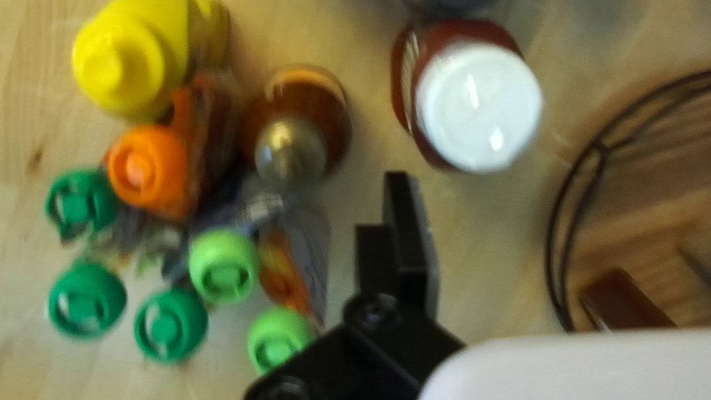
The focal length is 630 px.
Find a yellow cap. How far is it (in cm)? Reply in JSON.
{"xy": [120, 61], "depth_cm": 25.7}
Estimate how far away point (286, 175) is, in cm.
26.2
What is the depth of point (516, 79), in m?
0.265
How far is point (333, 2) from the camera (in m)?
0.400
